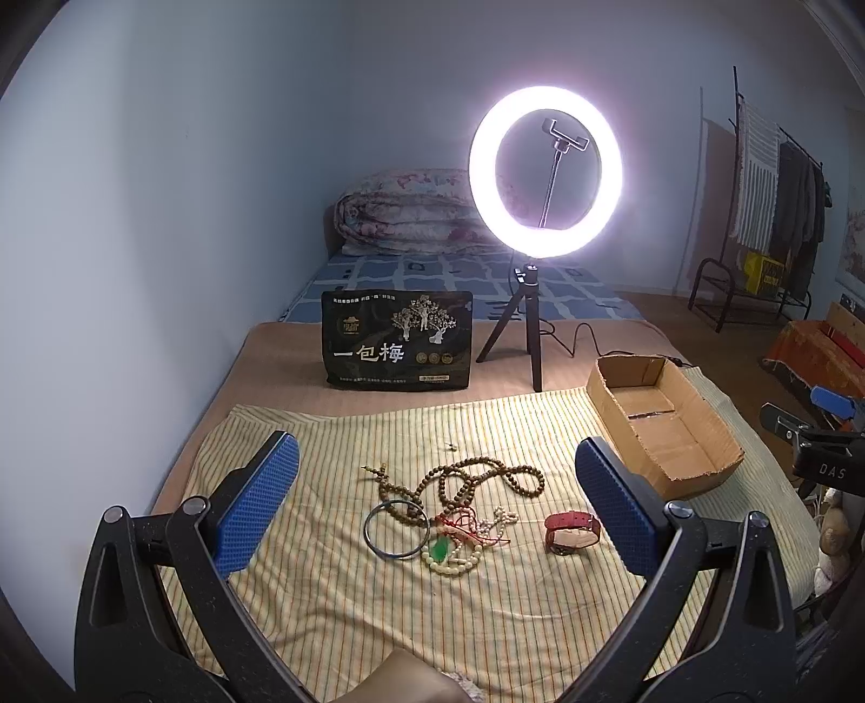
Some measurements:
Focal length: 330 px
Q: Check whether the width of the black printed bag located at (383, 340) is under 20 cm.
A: yes
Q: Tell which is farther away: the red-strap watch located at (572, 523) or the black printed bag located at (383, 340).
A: the black printed bag
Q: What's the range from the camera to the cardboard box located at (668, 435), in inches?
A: 16.1 in
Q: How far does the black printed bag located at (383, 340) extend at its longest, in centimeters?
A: 23.1 cm
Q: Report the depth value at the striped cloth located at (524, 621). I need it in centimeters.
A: 22.0 cm
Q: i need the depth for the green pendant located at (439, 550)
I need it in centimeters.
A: 29.4 cm
